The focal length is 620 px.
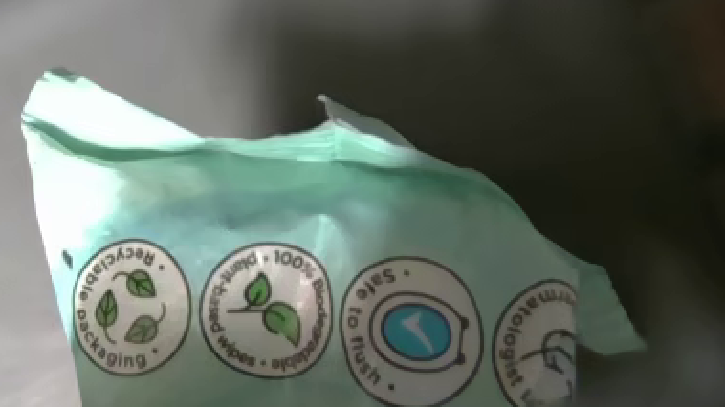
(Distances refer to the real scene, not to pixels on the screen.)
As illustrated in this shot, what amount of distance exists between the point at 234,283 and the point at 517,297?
0.028m

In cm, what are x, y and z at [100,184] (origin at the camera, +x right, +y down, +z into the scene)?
(-3.0, -0.2, 6.8)

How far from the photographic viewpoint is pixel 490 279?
0.064 meters

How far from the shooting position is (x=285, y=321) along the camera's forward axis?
6.2 centimetres

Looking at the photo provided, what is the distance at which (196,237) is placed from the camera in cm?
6.4

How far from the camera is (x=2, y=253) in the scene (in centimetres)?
11.6

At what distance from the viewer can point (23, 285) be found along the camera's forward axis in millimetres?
117

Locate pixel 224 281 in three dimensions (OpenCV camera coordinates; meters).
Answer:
(-0.014, 0.008, 0.062)

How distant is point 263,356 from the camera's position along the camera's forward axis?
62 mm

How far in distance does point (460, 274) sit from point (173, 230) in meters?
0.030

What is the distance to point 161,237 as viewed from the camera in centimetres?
6.4

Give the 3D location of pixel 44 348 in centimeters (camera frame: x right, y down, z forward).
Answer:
(-6.5, 3.0, 12.0)

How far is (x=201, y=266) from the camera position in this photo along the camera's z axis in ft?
0.206

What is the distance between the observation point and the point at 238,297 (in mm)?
62

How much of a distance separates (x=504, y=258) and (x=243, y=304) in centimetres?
2.7
